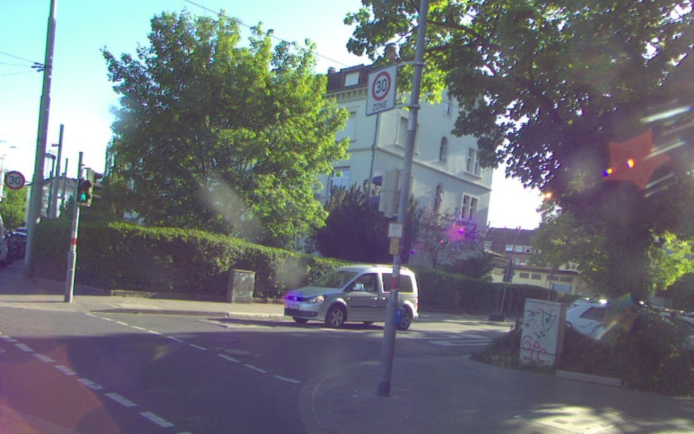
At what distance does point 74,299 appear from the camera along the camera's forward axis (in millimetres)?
14221

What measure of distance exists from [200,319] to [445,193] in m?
29.3

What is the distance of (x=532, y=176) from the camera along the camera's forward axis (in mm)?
10242

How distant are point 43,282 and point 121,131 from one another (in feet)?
18.9

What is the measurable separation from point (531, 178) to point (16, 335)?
893 centimetres

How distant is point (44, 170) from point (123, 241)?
206 inches

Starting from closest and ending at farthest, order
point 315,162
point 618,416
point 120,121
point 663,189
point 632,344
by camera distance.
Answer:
point 618,416, point 663,189, point 632,344, point 120,121, point 315,162

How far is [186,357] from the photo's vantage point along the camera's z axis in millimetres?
8309

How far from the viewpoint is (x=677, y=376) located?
10.2 metres

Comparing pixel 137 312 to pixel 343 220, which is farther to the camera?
pixel 343 220

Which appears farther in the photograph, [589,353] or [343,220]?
[343,220]

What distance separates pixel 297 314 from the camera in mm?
15150

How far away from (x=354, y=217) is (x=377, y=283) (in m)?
14.7

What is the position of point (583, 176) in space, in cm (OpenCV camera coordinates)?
(479, -78, 1135)

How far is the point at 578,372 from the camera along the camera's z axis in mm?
10528

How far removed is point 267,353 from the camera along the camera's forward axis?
9583 mm

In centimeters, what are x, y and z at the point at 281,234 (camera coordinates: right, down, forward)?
(-268, 72, 2296)

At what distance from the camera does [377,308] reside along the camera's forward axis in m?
15.8

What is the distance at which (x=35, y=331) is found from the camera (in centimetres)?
893

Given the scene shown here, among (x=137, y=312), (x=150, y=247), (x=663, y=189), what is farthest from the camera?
(x=150, y=247)

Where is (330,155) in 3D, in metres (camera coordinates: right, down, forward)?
(-0.70, -2.42, 23.69)

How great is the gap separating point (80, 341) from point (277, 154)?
14915mm
